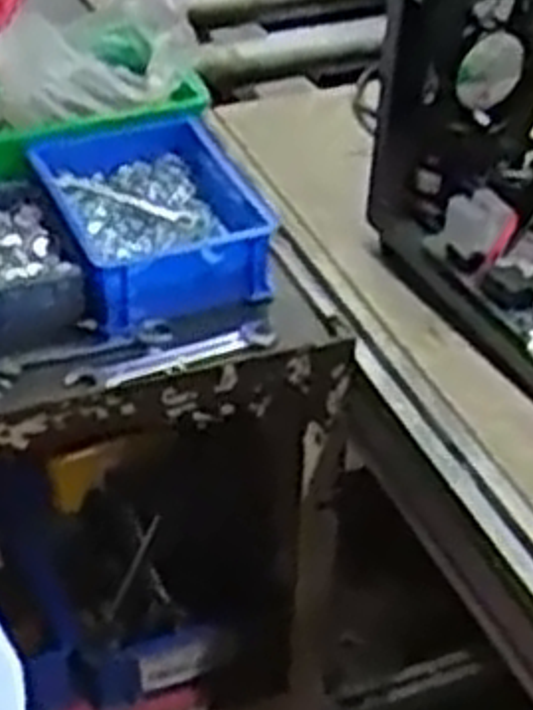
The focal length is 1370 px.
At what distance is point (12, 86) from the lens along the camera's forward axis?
48.11 inches

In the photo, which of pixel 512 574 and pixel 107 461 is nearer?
pixel 512 574

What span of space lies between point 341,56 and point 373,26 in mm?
73

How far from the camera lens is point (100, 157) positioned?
1221 millimetres

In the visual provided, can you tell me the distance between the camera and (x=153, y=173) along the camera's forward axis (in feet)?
3.961

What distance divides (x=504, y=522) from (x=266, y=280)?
0.305 metres

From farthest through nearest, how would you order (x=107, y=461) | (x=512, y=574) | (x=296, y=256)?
(x=107, y=461), (x=296, y=256), (x=512, y=574)

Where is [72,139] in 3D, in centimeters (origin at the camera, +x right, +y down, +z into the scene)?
(-16.6, -18.1, 122.1)

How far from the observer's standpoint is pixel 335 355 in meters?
1.090

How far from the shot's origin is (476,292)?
1.089 m

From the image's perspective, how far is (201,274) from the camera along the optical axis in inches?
44.26

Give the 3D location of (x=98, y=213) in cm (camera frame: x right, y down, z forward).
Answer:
(-14.2, -11.8, 119.5)

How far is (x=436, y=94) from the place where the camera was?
116.4 centimetres

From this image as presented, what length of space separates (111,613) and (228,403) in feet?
1.153

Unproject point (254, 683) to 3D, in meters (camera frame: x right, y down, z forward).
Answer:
(-0.012, 0.316, 1.302)

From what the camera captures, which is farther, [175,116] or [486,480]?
[175,116]

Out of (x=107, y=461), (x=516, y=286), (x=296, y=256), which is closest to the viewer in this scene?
(x=516, y=286)

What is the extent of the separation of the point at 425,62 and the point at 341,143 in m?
0.211

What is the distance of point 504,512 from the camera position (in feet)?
3.019

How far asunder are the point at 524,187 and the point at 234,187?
0.242 m

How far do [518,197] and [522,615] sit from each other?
0.386 metres

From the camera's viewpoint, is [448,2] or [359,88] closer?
[448,2]

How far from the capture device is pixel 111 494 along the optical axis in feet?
4.740
